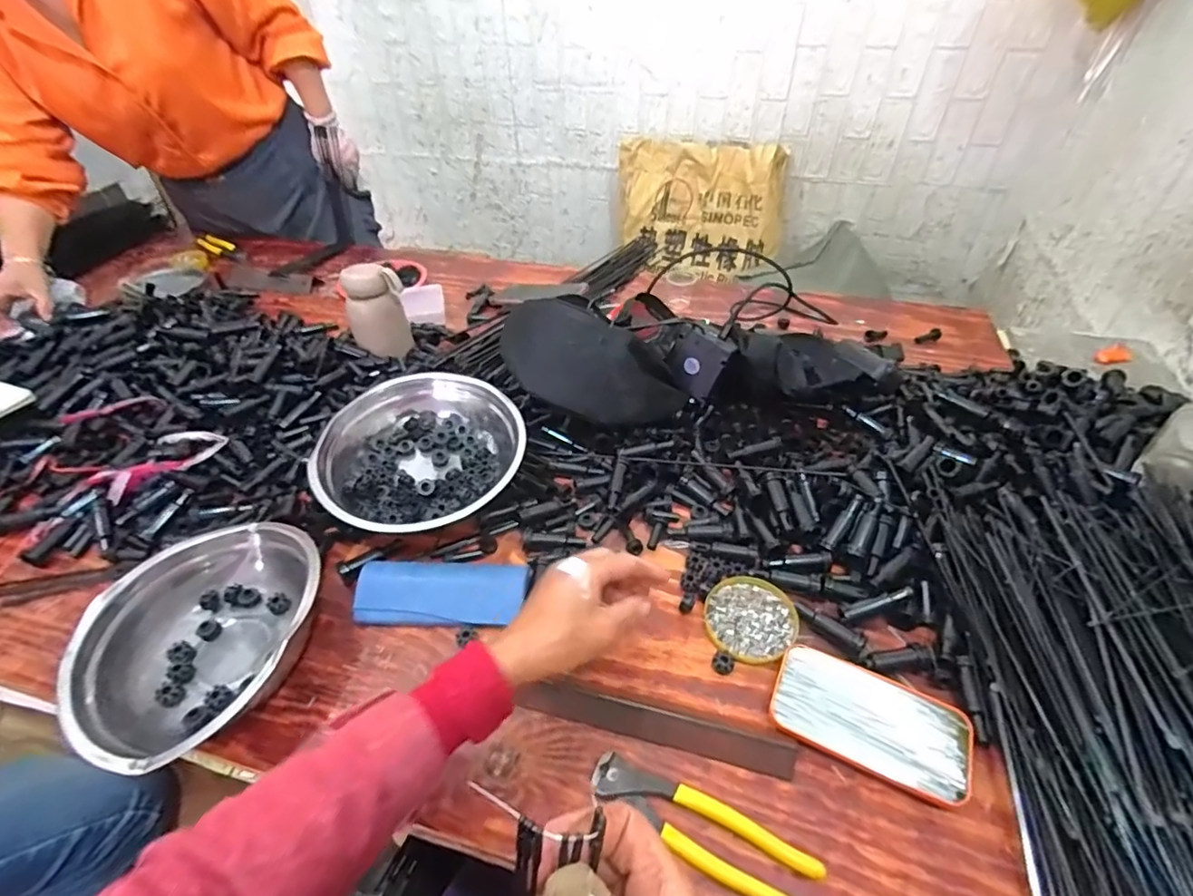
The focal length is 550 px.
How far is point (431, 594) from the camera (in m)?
0.52
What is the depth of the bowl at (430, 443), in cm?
61.5
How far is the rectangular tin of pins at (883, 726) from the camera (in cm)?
44.4
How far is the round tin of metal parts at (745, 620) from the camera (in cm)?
51.6
